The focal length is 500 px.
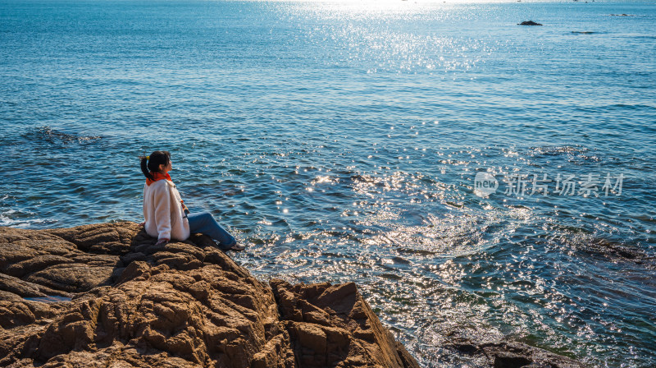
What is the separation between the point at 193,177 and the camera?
69.5 feet

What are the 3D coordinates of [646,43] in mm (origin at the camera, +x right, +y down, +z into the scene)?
(44394, -19597, 69938)

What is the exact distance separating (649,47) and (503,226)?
63124 millimetres

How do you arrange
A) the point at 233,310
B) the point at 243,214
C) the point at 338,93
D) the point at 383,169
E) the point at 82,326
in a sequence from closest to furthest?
the point at 82,326, the point at 233,310, the point at 243,214, the point at 383,169, the point at 338,93

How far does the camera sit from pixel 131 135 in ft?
89.7

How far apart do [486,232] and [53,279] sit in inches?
484

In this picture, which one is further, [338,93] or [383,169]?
[338,93]

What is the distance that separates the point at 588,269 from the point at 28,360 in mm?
13395

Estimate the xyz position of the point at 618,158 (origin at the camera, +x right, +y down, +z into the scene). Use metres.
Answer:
(13.69, -1.22, 23.64)

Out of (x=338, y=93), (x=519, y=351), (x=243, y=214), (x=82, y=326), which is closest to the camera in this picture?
(x=82, y=326)

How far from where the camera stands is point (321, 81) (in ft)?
149

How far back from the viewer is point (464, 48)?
2859 inches

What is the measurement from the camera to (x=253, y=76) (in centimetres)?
4694

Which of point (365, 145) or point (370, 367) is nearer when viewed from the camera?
point (370, 367)

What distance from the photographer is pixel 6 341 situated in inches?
257

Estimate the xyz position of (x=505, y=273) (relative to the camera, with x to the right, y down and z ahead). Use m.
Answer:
(4.90, 2.48, 13.86)

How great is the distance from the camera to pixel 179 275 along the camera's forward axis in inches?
309

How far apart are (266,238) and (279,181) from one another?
5.32 m

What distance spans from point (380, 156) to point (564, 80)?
2751 cm

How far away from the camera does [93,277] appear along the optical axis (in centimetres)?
923

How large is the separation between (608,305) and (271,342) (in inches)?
364

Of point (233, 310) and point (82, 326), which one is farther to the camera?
point (233, 310)

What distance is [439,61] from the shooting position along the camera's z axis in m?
59.9
